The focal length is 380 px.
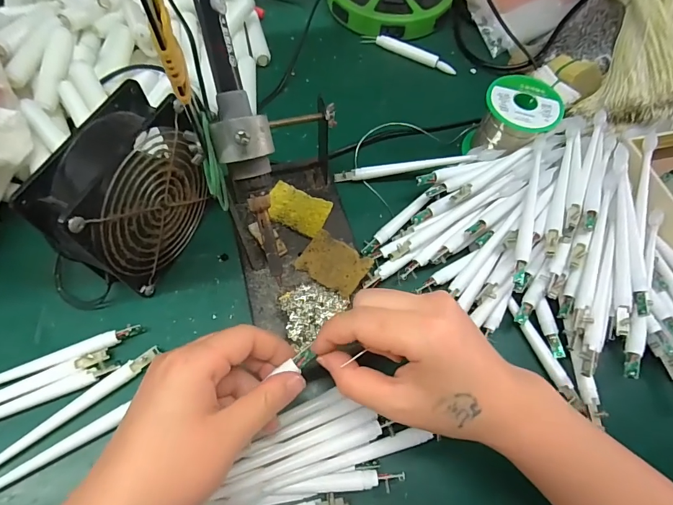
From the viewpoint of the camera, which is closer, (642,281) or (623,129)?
(642,281)

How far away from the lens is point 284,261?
32.4 centimetres

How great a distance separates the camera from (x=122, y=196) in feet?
0.795

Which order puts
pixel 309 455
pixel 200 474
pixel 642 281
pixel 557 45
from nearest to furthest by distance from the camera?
pixel 200 474 → pixel 309 455 → pixel 642 281 → pixel 557 45

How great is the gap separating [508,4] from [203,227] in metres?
0.455

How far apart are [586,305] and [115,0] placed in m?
0.533

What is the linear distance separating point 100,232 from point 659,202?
437 mm

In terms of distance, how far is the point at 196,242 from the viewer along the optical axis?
13.41 inches

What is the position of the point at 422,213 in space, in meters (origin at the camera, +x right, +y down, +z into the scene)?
(0.077, -0.035, 0.340)

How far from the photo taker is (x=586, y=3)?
1.400ft

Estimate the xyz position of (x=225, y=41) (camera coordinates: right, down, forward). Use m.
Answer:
(-0.056, -0.105, 0.190)

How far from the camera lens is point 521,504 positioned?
0.855 feet

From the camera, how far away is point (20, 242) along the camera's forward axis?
322mm

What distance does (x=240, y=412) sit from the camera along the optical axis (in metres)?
0.199

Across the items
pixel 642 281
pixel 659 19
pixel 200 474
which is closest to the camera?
pixel 200 474

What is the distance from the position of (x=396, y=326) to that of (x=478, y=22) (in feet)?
1.426

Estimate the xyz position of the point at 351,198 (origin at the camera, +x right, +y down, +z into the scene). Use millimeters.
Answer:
(15, -53, 368)

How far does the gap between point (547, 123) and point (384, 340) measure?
0.849 ft

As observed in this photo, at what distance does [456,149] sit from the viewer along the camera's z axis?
1.319 feet

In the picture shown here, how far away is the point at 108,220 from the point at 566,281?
342mm

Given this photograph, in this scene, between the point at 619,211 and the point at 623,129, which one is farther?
the point at 623,129

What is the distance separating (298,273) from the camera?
32.1cm

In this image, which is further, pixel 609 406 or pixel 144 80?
pixel 144 80
